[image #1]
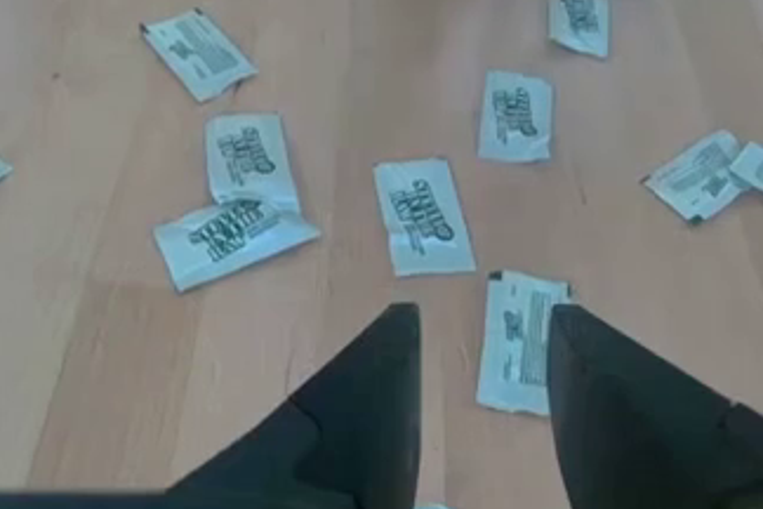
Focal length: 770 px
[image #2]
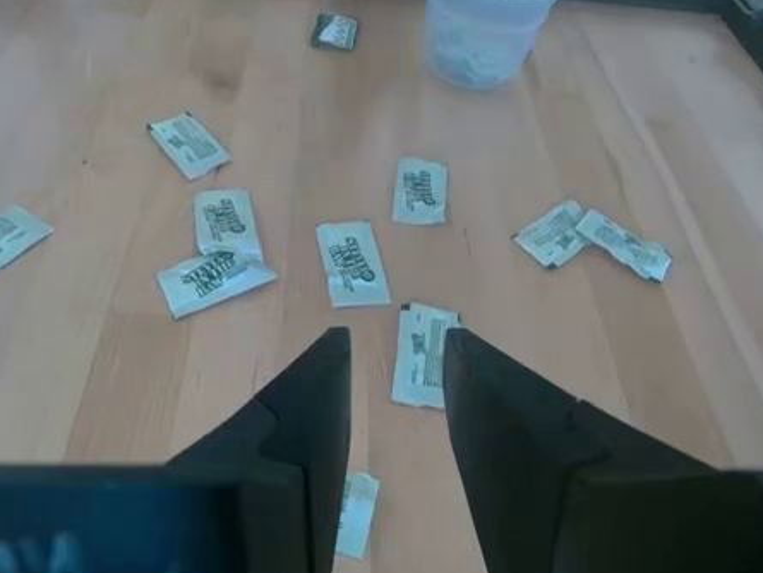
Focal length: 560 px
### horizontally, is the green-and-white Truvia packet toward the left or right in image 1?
Left.

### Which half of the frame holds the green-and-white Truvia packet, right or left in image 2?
Left.

